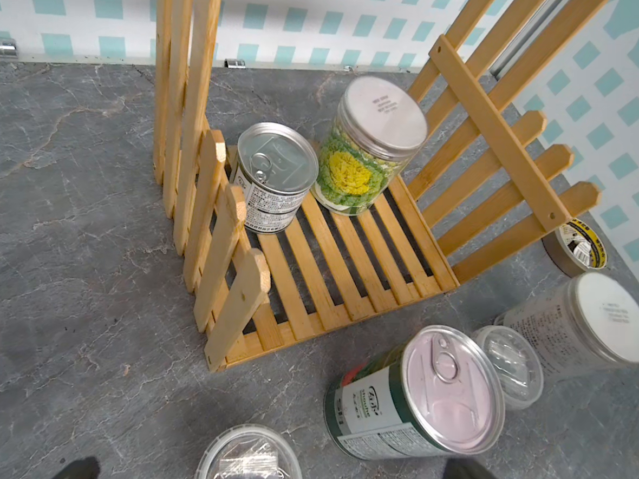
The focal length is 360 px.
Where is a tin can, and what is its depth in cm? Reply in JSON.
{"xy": [418, 403], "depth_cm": 21.8}
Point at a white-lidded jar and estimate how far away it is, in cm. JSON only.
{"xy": [584, 326], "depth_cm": 32.6}
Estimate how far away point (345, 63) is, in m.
0.597
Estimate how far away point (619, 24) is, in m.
0.570
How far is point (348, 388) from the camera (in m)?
0.285
